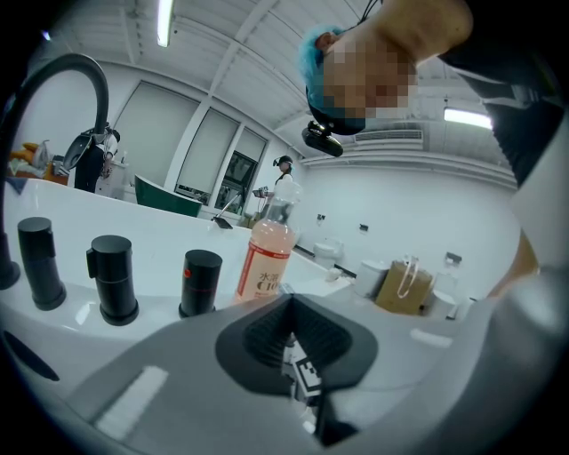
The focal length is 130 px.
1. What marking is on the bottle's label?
Chinese characters
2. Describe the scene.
A gripper is held over a white tub with a black tap and knobs, and a bottle stands on its rim. A person in a blue cap with a head-mounted device leans in from above, and other people are in the background. The room is white, with ceiling lights and windows with blinds.
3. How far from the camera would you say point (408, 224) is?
Roughly 1.89 meters
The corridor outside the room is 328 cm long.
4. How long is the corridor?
The corridor is 328 cm long.
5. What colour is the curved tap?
The curved tap is black.
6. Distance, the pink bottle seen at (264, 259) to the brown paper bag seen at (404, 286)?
Roughly 1.91 meters
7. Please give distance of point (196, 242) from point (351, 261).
Roughly 2.68 meters
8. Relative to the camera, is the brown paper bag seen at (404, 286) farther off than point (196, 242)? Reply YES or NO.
YES
